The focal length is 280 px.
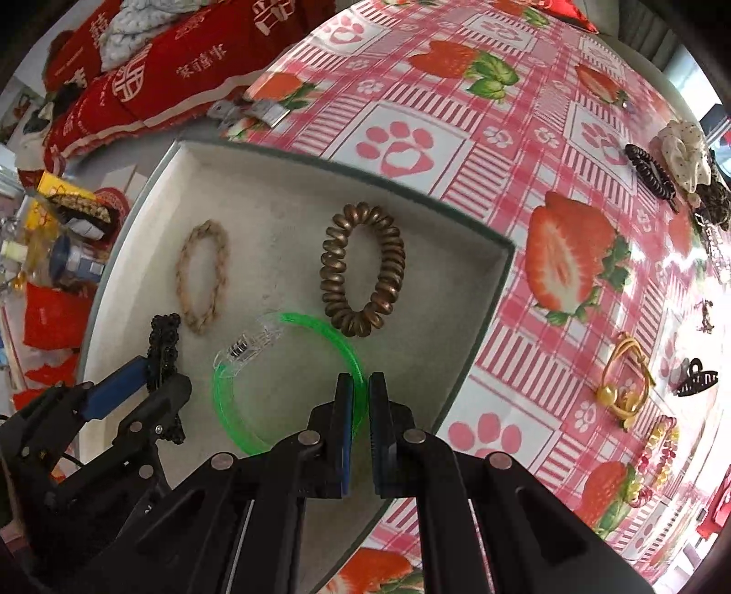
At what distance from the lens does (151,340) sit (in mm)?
138

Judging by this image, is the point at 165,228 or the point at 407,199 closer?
the point at 407,199

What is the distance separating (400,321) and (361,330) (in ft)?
0.06

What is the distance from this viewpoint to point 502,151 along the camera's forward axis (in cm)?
13.5

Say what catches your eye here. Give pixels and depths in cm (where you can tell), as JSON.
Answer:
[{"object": "strawberry-patterned desk", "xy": [457, 128], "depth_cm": 14.1}, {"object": "yellow hair tie", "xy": [624, 384]}, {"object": "brown spiral hair tie", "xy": [363, 270]}, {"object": "green bangle", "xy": [293, 379]}]

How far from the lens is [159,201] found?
0.477 feet

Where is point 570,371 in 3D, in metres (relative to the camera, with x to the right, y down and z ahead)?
(0.114, 0.032, 0.117)

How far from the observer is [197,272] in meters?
0.15

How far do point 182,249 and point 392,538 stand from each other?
215 mm

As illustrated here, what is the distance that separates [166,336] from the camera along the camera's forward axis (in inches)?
5.43

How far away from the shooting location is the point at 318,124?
15.7cm

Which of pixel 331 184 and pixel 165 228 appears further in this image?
pixel 165 228

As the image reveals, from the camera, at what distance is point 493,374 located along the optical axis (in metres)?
0.12

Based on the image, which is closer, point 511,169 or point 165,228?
point 511,169

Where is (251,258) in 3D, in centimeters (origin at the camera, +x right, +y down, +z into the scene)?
(-5.8, -2.9, 14.3)

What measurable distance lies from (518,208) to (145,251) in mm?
240

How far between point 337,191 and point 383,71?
0.13 m

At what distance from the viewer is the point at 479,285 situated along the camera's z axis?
121 mm
